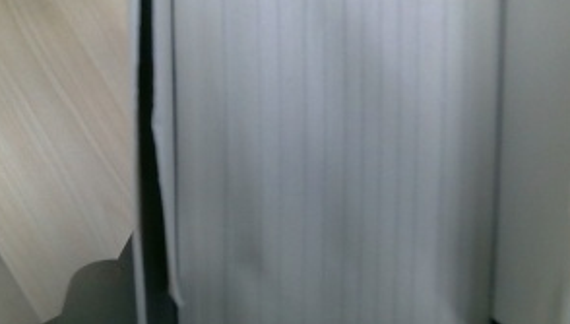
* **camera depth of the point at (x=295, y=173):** 7.0 cm
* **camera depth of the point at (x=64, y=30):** 24.1 cm
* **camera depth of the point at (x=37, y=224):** 23.9 cm
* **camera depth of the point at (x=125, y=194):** 24.2 cm
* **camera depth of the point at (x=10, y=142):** 23.8 cm
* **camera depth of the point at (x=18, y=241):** 23.8 cm
